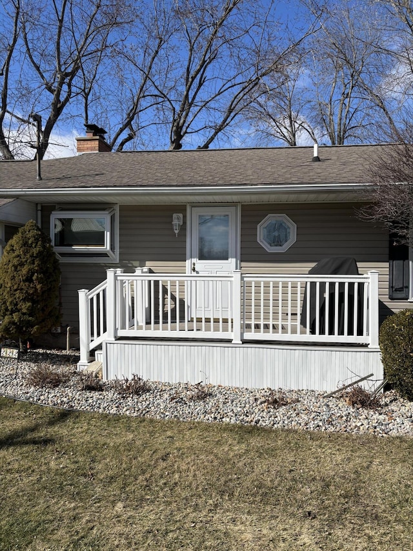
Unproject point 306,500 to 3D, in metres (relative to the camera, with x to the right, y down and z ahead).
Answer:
(0.70, 1.57, 2.84)

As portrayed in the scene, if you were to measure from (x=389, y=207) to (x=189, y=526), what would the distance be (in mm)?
4403

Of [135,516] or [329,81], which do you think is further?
[329,81]

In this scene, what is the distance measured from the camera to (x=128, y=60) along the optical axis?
18844mm

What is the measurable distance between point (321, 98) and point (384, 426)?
757 inches

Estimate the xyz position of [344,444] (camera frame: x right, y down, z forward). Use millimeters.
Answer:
(1257, 1535, 3691)

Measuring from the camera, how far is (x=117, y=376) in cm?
545

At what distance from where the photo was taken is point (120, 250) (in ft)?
23.9

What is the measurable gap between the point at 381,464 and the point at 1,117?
1839cm

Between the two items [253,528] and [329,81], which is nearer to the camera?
[253,528]

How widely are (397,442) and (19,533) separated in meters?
3.14

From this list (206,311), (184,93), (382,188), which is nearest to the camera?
(382,188)

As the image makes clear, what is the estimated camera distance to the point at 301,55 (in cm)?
1812

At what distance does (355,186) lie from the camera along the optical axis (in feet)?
19.5

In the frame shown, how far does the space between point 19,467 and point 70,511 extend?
82 cm

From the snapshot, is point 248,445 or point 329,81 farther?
point 329,81

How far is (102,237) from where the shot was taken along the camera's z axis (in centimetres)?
718

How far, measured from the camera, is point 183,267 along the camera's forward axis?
23.5ft

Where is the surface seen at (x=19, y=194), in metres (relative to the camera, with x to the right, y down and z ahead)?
(-3.10, -1.35, 6.75)

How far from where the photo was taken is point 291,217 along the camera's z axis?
6902 millimetres

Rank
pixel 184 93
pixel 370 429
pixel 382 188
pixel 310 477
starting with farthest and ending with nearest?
1. pixel 184 93
2. pixel 382 188
3. pixel 370 429
4. pixel 310 477

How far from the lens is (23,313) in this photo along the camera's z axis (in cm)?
600

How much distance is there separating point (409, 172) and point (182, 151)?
18.9 feet
